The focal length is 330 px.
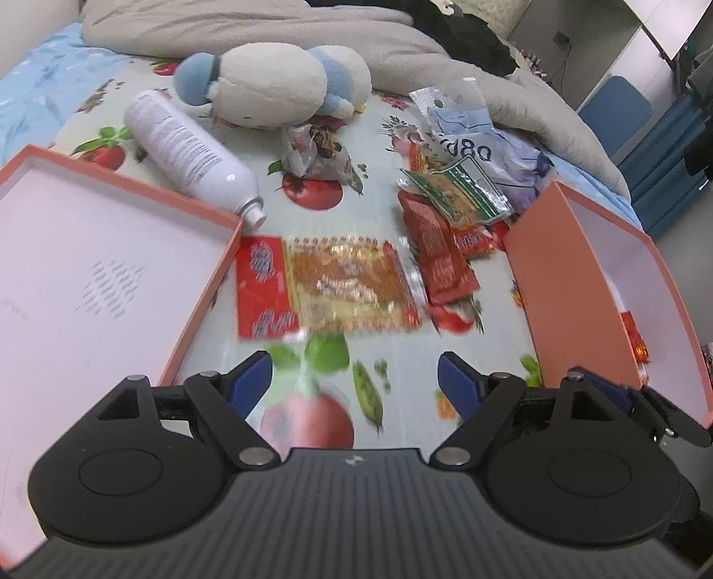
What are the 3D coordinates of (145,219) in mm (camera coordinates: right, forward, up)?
(-196, 261, 57)

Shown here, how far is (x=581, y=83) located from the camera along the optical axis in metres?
1.374

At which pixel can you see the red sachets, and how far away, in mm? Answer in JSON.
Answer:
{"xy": [439, 249], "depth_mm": 332}

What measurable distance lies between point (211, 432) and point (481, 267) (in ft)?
1.205

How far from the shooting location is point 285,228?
12.34 inches

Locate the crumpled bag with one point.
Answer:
(473,133)

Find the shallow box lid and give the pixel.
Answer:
(205, 276)

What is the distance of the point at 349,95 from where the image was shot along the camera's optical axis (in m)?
0.389

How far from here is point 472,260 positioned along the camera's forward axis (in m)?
0.383

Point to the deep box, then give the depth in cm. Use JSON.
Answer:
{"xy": [557, 267], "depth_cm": 32.2}

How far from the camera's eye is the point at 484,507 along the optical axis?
4.4cm

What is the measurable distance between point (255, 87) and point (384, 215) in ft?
0.656

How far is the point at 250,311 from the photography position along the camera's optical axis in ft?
0.838

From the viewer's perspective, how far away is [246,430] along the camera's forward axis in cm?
6.8

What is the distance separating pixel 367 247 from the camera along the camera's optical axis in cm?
33.2

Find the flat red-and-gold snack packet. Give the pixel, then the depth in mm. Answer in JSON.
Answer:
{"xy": [328, 287], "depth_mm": 292}

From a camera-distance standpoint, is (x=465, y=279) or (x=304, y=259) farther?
(x=465, y=279)

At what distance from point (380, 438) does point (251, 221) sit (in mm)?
202

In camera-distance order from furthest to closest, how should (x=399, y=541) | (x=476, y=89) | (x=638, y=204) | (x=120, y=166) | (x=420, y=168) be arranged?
(x=638, y=204), (x=476, y=89), (x=420, y=168), (x=120, y=166), (x=399, y=541)

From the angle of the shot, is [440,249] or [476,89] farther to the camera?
[476,89]

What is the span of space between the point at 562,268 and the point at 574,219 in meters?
0.056

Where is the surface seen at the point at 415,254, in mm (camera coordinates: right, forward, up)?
(64, 355, 28)
